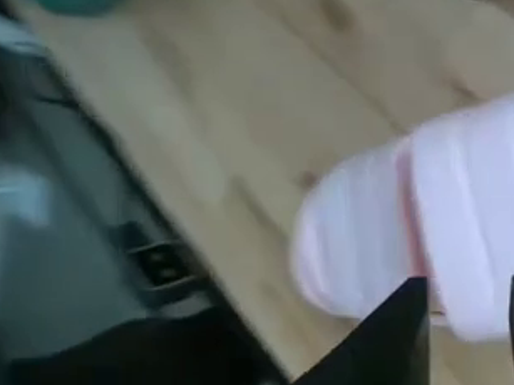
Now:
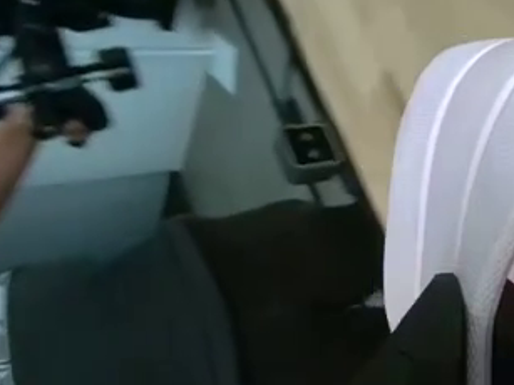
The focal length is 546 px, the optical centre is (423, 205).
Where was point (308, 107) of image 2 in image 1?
[153, 228]
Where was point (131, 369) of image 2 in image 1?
out of view
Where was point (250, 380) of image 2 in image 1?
out of view
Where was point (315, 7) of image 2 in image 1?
[146, 126]
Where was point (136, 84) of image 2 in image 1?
out of view
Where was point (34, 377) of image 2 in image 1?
out of view
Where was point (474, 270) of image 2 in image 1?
moved
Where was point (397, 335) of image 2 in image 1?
on the gripper
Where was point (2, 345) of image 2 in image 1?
out of view
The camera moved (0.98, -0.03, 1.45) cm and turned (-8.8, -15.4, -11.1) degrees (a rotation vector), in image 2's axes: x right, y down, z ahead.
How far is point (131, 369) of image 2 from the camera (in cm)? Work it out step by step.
In image 1: out of view, so can't triangulate
Depth by eye ≈ 61.3 cm
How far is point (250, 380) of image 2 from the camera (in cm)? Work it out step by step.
In image 1: out of view, so can't triangulate
Depth by eye ≈ 66.1 cm
